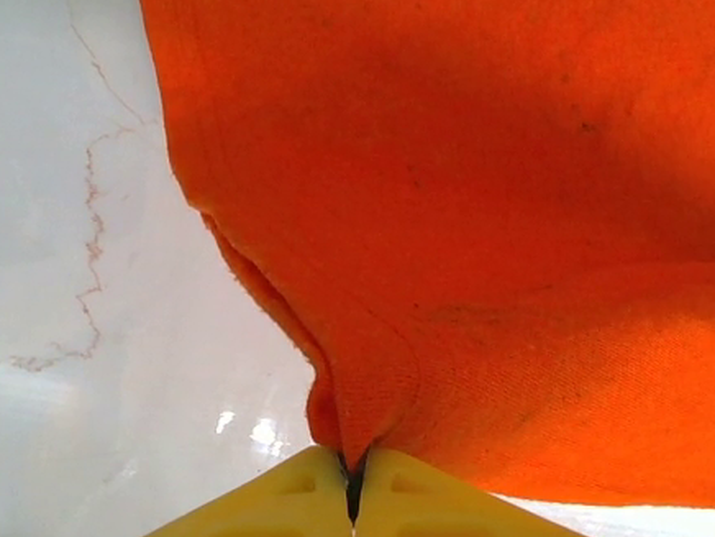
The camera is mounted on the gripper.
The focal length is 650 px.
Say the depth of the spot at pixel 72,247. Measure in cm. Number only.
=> 25.9
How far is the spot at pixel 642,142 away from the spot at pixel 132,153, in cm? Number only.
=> 19.2
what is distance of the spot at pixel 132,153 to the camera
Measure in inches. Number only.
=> 9.9
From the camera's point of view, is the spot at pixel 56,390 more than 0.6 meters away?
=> No.
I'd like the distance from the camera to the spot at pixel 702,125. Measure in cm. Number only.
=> 22.8
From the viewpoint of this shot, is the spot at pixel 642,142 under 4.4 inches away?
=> No.
